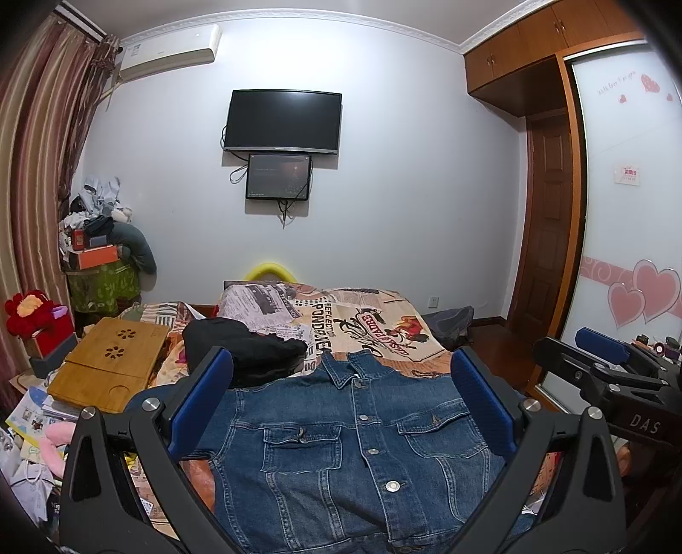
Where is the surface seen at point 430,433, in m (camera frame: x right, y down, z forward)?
(0.144, 0.254, 0.345)

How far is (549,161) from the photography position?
1469 millimetres

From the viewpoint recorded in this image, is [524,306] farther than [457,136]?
Yes

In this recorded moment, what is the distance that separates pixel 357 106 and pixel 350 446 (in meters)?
1.802

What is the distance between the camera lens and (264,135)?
137.2 centimetres

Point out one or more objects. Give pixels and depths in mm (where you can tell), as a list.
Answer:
- wardrobe [630,192]
- black garment [243,350]: 502 mm
- blue denim jacket [357,443]: 340 mm
- printed bedspread [374,324]: 897 mm
- bamboo lap table [111,362]

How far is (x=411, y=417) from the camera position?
396 millimetres

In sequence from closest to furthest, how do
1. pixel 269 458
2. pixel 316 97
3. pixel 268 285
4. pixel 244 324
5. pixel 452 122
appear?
pixel 269 458 < pixel 244 324 < pixel 268 285 < pixel 316 97 < pixel 452 122

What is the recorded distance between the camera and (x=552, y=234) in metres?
1.532

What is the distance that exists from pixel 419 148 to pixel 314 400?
1.745 meters

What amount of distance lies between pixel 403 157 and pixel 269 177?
90.5 centimetres

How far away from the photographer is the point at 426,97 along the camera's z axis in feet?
5.037

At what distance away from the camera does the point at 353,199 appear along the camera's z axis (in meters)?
1.651

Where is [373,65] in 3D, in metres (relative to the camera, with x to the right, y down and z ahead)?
(0.230, -1.494, 1.407)

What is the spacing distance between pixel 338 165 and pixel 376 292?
92.9 centimetres

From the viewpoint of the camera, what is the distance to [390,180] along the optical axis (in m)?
1.662

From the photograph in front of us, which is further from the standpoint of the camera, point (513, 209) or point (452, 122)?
point (513, 209)

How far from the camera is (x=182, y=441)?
2.41 inches
